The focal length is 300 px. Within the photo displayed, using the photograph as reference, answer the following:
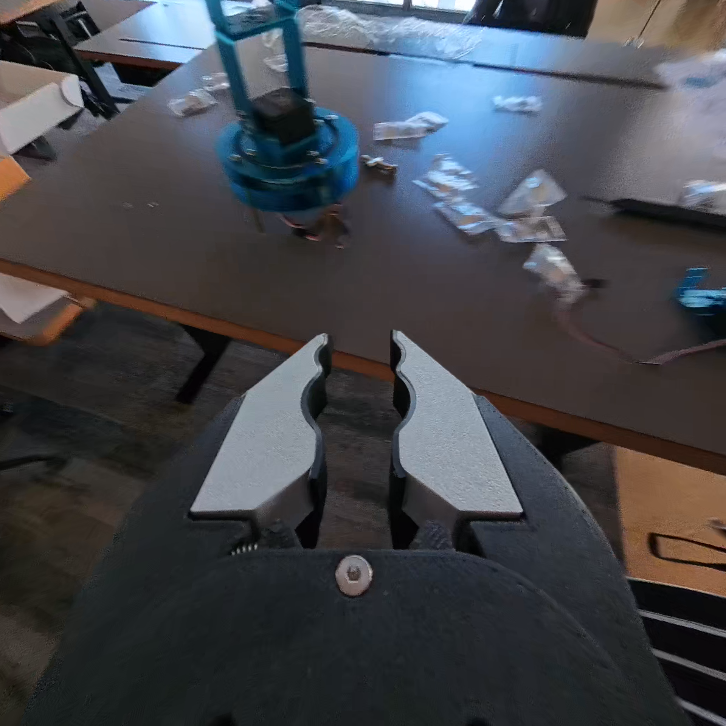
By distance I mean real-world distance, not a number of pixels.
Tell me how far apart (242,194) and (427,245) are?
0.581 feet

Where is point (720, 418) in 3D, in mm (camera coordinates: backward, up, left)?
(-221, -40, -259)

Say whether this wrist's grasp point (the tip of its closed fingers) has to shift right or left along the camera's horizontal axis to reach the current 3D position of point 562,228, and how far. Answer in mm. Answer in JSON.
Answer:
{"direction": "right", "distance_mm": 210}

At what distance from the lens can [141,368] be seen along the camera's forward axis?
1.412 meters

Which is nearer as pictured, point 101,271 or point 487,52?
point 101,271

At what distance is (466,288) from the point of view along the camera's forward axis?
11.09 inches

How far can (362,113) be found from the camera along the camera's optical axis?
435 millimetres

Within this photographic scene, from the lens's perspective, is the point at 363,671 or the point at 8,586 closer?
the point at 363,671

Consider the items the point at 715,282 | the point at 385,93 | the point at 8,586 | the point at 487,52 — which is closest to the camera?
the point at 715,282

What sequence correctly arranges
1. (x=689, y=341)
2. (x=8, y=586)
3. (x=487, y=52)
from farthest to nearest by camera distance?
1. (x=8, y=586)
2. (x=487, y=52)
3. (x=689, y=341)

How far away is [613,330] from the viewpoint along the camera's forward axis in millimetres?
259

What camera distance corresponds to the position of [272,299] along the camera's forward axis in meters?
0.277

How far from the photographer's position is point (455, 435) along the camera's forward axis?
8.0 cm

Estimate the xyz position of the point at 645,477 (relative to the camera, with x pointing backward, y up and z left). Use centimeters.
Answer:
(-117.6, -44.0, -109.0)

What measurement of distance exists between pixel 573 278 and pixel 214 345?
1440 mm

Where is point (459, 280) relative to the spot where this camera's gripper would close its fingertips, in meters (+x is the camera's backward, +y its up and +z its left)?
(-0.133, 0.063, -0.091)

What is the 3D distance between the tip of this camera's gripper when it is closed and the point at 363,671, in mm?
125

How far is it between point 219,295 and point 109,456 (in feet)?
4.524

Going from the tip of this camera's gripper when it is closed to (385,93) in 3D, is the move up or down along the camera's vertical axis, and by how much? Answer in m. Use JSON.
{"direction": "up", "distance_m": 0.394}

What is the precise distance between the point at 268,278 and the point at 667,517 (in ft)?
5.183

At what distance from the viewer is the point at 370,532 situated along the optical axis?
3.557 feet

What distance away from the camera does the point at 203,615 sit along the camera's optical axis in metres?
0.046

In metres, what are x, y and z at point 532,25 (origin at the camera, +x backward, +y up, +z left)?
(-1.228, 1.359, -0.682)

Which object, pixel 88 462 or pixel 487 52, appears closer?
pixel 487 52

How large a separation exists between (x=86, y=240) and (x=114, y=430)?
1.299 m

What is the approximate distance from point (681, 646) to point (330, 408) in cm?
112.6

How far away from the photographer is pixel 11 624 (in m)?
0.993
